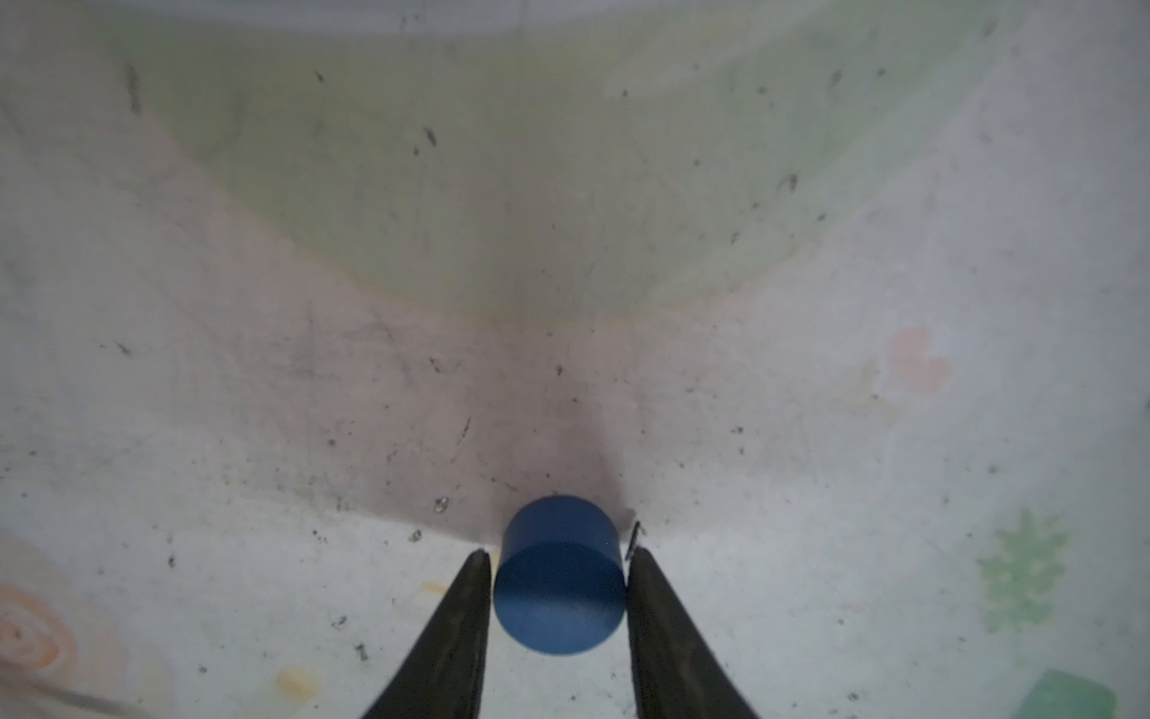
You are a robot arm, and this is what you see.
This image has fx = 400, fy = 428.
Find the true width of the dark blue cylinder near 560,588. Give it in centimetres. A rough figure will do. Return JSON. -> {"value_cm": 3}
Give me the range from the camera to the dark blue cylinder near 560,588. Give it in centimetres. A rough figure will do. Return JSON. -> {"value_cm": 9}
